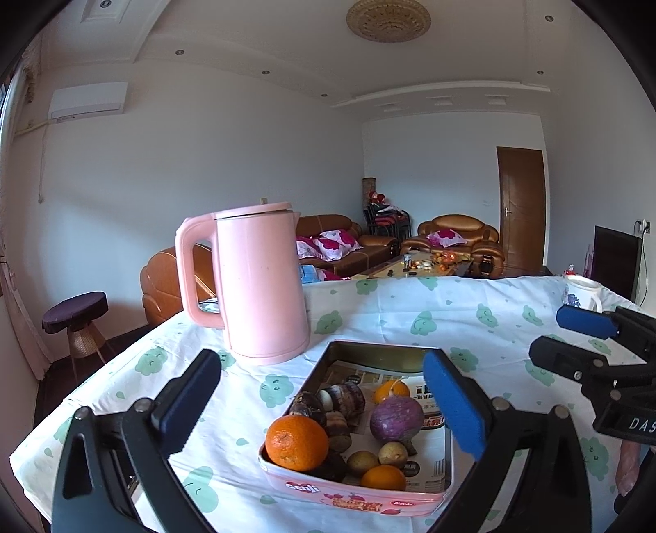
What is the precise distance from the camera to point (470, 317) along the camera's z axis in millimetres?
428

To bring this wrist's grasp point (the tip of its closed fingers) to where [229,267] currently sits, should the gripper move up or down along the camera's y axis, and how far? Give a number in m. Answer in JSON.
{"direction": "up", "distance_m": 0.053}

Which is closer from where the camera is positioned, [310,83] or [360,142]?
[310,83]

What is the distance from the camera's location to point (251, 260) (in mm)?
322

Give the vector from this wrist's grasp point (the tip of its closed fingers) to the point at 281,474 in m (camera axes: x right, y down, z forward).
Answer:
(-0.030, 0.110, 0.013)

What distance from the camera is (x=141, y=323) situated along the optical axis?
189.4 cm

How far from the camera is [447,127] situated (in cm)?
340.0

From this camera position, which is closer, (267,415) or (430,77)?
(267,415)

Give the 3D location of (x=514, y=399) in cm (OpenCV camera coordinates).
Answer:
(23.9, 14.6, 21.4)

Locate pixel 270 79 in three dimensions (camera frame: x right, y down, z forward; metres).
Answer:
(-0.668, -2.674, 2.491)

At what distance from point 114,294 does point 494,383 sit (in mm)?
2491

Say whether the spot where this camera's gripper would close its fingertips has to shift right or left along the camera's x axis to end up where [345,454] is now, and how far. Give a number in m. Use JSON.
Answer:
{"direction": "right", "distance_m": 0.024}

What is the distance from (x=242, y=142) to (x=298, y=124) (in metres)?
1.065

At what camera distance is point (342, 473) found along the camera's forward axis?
16.0 cm

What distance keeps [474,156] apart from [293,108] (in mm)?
3045

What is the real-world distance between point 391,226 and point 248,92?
9.896 feet

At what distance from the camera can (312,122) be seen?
3.325 meters

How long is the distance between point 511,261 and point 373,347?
4.411 meters

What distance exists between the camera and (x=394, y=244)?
3660mm

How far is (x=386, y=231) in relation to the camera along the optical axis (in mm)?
4099

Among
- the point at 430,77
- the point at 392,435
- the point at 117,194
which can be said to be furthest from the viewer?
the point at 430,77

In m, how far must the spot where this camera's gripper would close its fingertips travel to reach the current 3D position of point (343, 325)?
0.330

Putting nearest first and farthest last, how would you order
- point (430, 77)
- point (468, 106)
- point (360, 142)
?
point (430, 77) → point (468, 106) → point (360, 142)

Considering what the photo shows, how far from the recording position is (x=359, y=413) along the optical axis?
0.768 feet

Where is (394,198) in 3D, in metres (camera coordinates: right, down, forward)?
(1.377, -1.542, 4.386)

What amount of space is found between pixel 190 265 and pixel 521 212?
4598mm

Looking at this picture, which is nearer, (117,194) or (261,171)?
(117,194)
